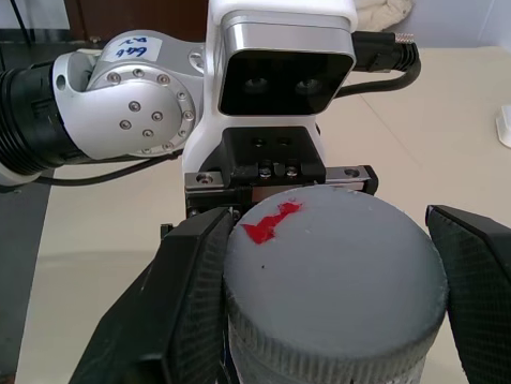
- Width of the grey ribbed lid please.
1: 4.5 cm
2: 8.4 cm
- 1
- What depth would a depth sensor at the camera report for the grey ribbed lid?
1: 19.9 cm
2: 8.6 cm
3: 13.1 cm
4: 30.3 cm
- 2
